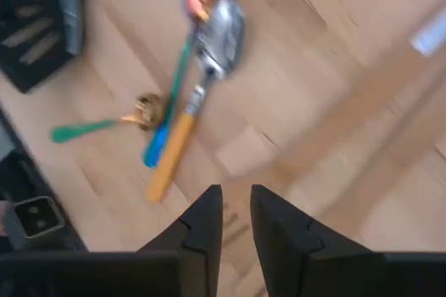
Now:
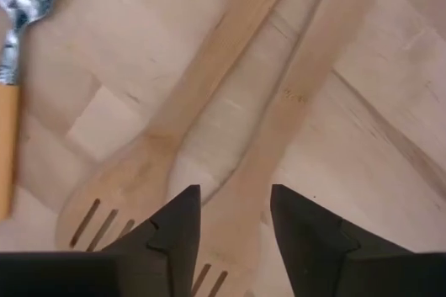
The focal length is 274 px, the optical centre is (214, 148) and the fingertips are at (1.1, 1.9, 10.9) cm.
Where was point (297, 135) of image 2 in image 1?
[393, 190]
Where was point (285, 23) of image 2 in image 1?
[398, 105]
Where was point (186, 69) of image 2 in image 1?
[311, 124]
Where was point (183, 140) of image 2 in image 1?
[298, 177]
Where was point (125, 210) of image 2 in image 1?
[243, 217]
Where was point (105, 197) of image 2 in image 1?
[231, 203]
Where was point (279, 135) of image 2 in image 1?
[377, 187]
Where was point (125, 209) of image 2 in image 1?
[243, 215]
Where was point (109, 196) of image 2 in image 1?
[234, 203]
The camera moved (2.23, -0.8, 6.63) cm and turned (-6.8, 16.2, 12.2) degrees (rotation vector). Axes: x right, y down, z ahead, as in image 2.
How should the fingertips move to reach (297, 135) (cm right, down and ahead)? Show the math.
Match in image 1: (393, 190)
Lens distortion: small
Corrected for the turn = (393, 190) rotated by (6.8, -16.2, -12.2) degrees = (298, 128)
Shift in y = 128 - 135 = -7 px, too small to triangulate
Depth by eye: about 15.6 cm
Right of the camera = (x - centre x) * depth / focal length = (297 - 214) * 15.6 / 274 = 4.7 cm
Down from the camera = (y - centre y) * depth / focal length = (135 - 148) * 15.6 / 274 = -0.7 cm
From the fingertips = (right, down, depth) - fingertips = (4.7, -0.7, 15.6) - (1.1, 1.9, 10.9) = (3.6, -2.6, 4.7) cm
If I closed now, would that point be between the fingertips? no
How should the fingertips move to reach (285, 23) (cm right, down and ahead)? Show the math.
Match in image 1: (398, 105)
Lens distortion: small
Corrected for the turn = (398, 105) rotated by (6.8, -16.2, -12.2) degrees = (291, 52)
Shift in y = 52 - 23 = 29 px
Pixels from centre = 52 - 148 = -96 px
Depth = (focal length * move down - pixels from centre * move ahead) / shift = (274 * (-0.8) - (-96) * 6.63) / 29 = (-219.2 - (-636.48)) / 29 = 417.28 / 29 = 14.4 cm
Right of the camera = (x - centre x) * depth / focal length = (285 - 214) * 14.4 / 274 = 3.7 cm
Down from the camera = (y - centre y) * depth / focal length = (23 - 148) * 14.4 / 274 = -6.6 cm
From the fingertips = (right, down, depth) - fingertips = (3.7, -6.6, 14.4) - (1.1, 1.9, 10.9) = (2.6, -8.5, 3.5) cm
If I closed now, would that point be between the fingertips? no
